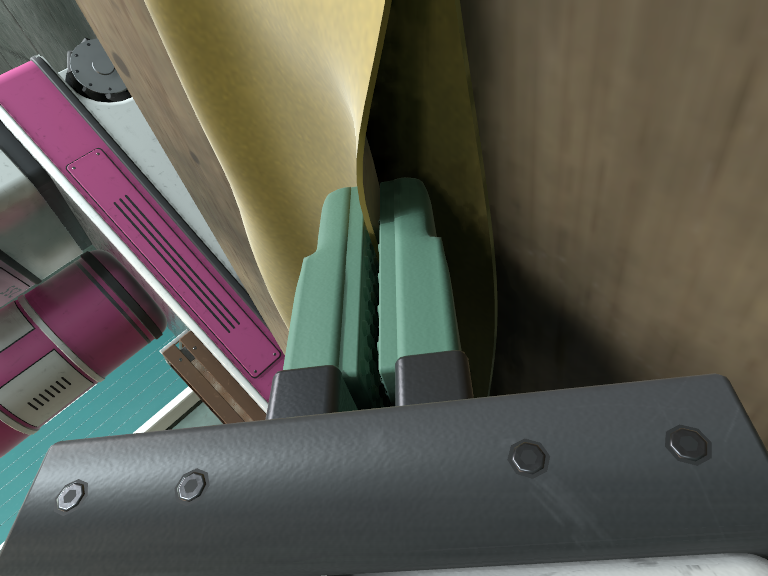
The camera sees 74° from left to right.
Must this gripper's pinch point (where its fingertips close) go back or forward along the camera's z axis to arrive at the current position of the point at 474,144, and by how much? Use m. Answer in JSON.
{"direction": "back", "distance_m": 0.029}

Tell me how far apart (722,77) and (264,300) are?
0.299m

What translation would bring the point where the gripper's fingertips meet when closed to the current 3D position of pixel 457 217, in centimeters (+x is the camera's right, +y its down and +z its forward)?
(1.7, -0.5, -0.9)

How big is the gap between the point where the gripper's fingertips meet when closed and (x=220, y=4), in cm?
7.6

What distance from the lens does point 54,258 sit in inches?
45.98

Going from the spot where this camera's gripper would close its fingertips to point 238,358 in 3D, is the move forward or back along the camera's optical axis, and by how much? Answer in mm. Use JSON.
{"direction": "forward", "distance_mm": 760}

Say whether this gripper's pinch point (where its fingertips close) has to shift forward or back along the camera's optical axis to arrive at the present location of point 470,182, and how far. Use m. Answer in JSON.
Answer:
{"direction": "back", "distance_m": 0.020}

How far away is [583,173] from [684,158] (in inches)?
0.68

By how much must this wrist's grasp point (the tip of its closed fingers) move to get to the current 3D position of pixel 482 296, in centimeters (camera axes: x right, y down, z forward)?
(2.6, 1.4, 0.7)

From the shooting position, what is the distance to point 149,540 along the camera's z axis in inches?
2.47

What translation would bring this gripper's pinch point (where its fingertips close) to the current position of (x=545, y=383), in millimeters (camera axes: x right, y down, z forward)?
(46, 40, 16)

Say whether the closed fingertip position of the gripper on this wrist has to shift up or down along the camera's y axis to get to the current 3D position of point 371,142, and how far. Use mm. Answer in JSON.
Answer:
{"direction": "up", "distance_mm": 25}

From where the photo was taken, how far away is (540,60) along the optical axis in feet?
0.268

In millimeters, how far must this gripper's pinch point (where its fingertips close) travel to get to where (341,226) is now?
26

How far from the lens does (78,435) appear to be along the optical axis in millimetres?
2652

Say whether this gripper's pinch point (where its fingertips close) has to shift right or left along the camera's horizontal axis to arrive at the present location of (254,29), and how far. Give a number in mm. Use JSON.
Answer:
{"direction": "left", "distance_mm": 34}

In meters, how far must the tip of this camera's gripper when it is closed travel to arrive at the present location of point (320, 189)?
0.043

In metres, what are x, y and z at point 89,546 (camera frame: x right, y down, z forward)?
(-0.037, 0.033, 0.064)

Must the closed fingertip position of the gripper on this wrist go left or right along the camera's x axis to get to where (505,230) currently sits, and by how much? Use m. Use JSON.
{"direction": "right", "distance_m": 0.026}

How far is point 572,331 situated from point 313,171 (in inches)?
3.53
